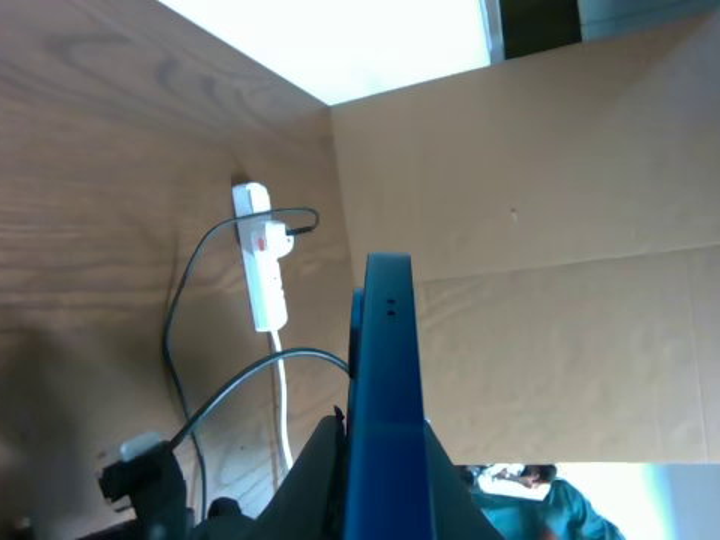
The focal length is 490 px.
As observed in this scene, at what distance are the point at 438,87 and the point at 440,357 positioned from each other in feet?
1.84

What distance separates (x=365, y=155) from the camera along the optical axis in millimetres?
1049

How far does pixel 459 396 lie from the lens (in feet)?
3.40

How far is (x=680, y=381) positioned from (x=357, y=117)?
819 millimetres

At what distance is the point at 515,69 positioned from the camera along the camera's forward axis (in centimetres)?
91.8

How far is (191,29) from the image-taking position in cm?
63.6

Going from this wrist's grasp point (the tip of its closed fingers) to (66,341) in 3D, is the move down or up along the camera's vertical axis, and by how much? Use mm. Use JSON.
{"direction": "down", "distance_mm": 25}

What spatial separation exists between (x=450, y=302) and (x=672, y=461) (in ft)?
1.68

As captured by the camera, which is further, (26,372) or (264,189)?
(264,189)

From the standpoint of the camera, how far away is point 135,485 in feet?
1.06

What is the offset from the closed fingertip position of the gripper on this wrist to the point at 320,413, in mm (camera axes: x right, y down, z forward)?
(-71, 214, 751)

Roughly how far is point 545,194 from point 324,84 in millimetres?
477

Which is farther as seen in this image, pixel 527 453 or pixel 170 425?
pixel 527 453

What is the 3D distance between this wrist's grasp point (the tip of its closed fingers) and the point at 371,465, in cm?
2.5

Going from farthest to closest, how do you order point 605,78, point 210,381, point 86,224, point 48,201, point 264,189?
1. point 605,78
2. point 264,189
3. point 210,381
4. point 86,224
5. point 48,201

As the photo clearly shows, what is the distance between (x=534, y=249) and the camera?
941 mm

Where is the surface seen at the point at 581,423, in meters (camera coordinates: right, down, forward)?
(0.439, 0.305, 0.946)

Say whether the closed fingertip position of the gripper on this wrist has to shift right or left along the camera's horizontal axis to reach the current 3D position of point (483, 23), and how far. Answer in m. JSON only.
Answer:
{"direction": "right", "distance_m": 0.194}

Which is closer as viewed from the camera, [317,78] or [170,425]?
[170,425]

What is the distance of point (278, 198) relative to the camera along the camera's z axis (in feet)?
2.64

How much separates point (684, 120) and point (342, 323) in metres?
0.73

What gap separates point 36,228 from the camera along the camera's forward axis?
398 millimetres

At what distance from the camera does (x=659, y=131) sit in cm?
83.9

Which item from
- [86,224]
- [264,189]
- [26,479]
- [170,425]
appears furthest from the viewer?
[264,189]

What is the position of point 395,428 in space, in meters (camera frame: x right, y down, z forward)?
(0.006, 0.025, 0.078)

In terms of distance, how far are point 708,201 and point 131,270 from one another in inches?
35.78

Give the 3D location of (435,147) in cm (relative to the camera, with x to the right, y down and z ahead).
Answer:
(15.5, -25.0, 99.2)
